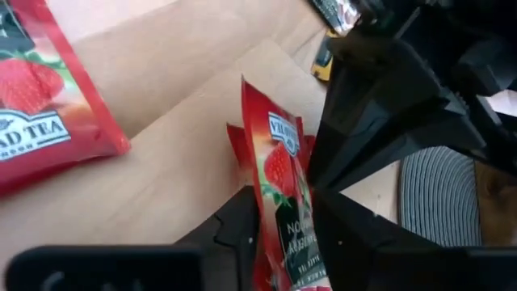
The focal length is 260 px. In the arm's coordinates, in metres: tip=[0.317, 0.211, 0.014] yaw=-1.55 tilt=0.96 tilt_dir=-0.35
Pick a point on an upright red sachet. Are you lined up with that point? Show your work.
Upright red sachet: at (283, 194)
Where the gripper would land, going straight down: (277, 194)
Error right in the picture: about 0.004 m
Error up in the picture: about 0.002 m
Picture right, in the arm's axes = (cos(yaw), sin(yaw)) = (cos(-1.55), sin(-1.55)) = (0.021, -1.000)
Picture up, in the arm's axes = (-sin(yaw), cos(yaw)) = (1.000, 0.021)
Move = error right * picture right + error up * picture up = 0.004 * (0.021, -1.000) + 0.002 * (1.000, 0.021) = (0.002, -0.004) m
New position = tip + move = (0.317, 0.211) + (0.002, -0.004) = (0.319, 0.207) m
Distance to move = sqrt(0.002^2 + (-0.004)^2) = 0.004 m
Lined up (within 0.02 m)? 0.004 < 0.02, so yes
